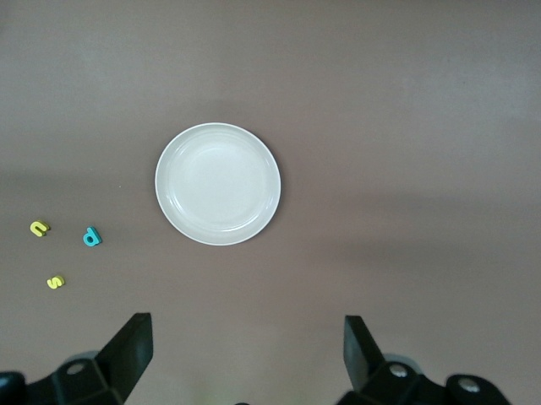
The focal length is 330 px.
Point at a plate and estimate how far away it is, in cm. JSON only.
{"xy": [218, 187], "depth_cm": 54.1}
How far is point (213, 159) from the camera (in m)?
0.53
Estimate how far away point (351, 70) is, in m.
0.50
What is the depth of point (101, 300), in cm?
60.1
